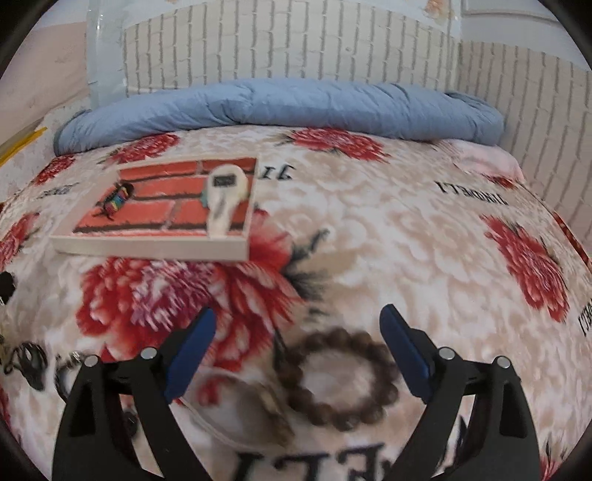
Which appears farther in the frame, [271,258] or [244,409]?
[271,258]

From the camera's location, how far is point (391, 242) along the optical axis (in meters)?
0.274

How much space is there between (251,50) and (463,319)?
1.225 m

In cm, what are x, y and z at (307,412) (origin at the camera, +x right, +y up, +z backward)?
(0.8, -12.4, -13.3)

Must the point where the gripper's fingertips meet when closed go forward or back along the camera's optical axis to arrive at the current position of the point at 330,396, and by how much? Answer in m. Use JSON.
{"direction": "forward", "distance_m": 0.019}

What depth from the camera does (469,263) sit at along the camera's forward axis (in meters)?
0.252

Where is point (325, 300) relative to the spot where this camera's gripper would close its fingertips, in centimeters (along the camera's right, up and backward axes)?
(2.7, -1.9, -8.6)

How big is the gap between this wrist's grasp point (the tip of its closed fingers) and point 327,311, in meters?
0.086

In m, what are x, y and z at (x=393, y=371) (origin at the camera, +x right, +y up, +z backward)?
(0.076, -0.102, -0.148)

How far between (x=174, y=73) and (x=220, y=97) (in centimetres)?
59.0

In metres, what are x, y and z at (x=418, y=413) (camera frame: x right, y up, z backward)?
(0.098, -0.137, -0.125)

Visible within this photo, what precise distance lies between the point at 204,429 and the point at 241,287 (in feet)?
0.463

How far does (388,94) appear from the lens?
0.640 m

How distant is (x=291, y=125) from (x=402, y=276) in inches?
23.93

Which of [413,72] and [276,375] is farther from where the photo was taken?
[413,72]

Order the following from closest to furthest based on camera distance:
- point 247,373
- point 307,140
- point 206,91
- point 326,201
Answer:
point 247,373
point 326,201
point 307,140
point 206,91

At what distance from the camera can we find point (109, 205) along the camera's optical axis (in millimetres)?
277

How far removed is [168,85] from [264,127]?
2.454 ft

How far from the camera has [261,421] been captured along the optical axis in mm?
129

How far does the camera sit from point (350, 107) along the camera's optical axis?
621mm

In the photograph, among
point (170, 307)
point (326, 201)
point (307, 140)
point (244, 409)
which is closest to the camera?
point (244, 409)

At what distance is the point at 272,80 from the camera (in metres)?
0.689

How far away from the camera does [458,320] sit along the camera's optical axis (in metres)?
0.188

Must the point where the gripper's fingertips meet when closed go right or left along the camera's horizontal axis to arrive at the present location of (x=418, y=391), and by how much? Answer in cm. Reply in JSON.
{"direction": "right", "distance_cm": 3.8}

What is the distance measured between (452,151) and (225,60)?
106.6 cm

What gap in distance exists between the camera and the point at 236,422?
0.126 meters

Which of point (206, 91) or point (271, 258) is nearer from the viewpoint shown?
point (271, 258)
